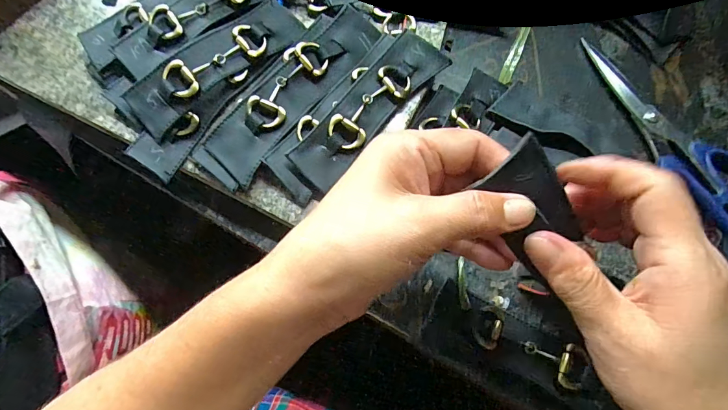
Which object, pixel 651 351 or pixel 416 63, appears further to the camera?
pixel 416 63

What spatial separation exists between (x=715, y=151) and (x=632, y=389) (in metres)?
0.212

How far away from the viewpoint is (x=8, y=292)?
0.296 meters

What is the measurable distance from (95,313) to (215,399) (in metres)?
0.219

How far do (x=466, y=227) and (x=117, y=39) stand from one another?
10.72 inches

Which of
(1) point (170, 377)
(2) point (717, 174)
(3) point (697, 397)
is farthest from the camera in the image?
(2) point (717, 174)

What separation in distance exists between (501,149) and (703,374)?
118 mm

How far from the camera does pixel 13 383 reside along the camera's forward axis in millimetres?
300

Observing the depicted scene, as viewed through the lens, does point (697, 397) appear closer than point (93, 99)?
Yes

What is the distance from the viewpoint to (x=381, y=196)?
0.163 m

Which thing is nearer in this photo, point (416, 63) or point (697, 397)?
point (697, 397)

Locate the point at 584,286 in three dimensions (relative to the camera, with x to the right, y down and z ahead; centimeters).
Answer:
(9.5, 3.5, 16.7)

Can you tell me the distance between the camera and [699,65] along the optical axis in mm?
311

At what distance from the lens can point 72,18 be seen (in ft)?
0.985

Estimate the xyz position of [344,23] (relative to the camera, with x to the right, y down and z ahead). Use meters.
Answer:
(-0.014, -0.133, 0.284)

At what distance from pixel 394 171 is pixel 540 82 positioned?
203mm

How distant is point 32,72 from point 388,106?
262mm

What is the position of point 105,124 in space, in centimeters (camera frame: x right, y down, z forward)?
(-18.1, -5.6, 27.2)

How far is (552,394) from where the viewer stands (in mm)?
232

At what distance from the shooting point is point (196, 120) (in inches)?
10.50

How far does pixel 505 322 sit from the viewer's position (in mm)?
249

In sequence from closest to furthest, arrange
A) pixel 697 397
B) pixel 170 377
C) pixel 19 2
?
pixel 697 397 < pixel 170 377 < pixel 19 2

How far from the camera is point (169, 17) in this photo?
272 mm
